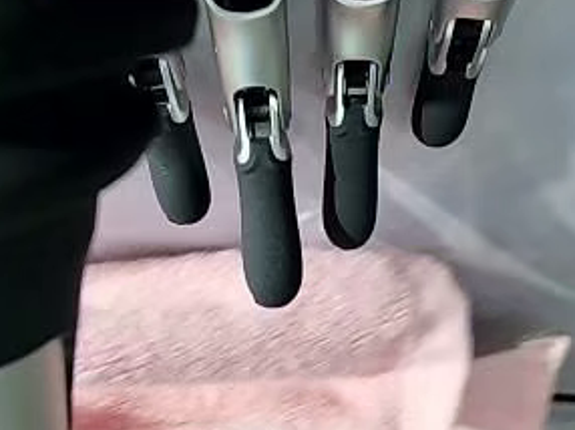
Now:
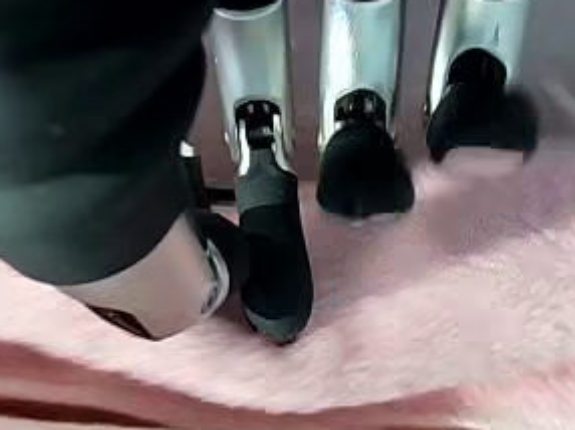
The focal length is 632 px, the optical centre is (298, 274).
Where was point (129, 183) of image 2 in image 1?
on the gripper
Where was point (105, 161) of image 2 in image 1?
on the gripper
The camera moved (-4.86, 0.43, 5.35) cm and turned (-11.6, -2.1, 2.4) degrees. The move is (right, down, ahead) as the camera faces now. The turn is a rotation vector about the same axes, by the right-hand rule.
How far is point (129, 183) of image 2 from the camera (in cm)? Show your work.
In image 1: it moves with the camera, so can't triangulate
Depth: about 6.6 cm
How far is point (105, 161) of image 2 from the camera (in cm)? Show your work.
In image 1: it moves with the camera, so can't triangulate
Depth: about 6.1 cm
